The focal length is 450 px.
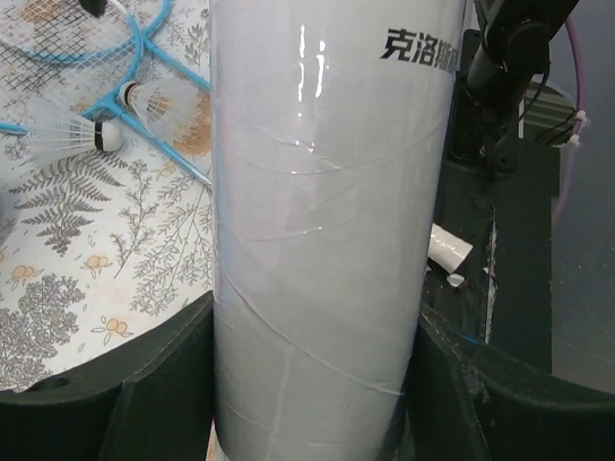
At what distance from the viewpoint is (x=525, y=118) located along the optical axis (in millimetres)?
484

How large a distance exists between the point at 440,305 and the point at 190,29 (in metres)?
0.41

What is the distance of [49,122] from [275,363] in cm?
43.7

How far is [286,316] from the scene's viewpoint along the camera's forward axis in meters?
0.10

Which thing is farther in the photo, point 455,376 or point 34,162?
point 34,162

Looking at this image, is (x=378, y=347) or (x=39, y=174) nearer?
(x=378, y=347)

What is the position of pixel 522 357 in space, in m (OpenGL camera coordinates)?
(0.177, -0.105, -0.355)

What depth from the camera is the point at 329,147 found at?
0.09 m

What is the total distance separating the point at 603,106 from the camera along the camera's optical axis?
49.7cm

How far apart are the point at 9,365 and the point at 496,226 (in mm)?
427

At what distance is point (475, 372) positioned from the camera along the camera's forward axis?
0.264ft

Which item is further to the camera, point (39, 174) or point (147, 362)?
point (39, 174)

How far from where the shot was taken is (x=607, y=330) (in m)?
0.37

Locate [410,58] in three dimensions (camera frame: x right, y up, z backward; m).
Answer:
(0.020, 0.033, -0.085)

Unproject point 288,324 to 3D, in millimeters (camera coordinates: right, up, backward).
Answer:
(-4, -20, -96)

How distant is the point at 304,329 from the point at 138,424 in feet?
0.12

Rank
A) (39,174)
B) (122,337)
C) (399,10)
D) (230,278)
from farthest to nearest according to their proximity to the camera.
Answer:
1. (39,174)
2. (122,337)
3. (230,278)
4. (399,10)

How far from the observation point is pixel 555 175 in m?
0.45

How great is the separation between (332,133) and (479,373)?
0.05 m

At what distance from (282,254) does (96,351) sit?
12.13 inches

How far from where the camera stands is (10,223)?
1.281 feet

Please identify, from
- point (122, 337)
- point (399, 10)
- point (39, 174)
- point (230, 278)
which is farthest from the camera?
point (39, 174)

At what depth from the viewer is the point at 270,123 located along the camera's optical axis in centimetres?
8.9
